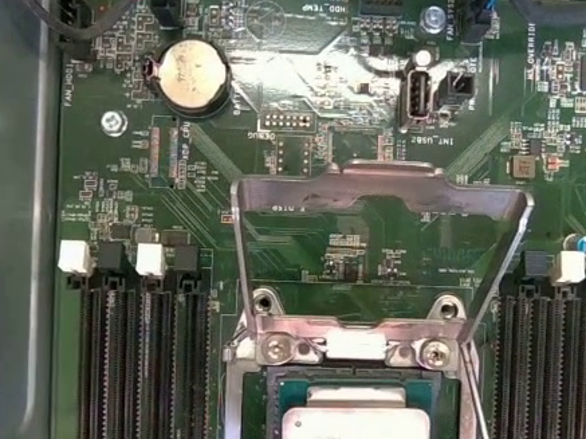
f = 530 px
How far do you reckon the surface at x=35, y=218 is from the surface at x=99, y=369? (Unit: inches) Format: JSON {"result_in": 2}
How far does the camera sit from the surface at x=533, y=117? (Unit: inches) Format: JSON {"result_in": 6}
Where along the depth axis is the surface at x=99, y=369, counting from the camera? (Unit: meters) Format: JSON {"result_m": 0.16}
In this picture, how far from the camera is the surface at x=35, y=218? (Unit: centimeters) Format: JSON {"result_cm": 16}
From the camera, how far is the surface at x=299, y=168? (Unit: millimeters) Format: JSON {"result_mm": 162}
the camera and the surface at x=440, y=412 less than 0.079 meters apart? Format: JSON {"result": false}
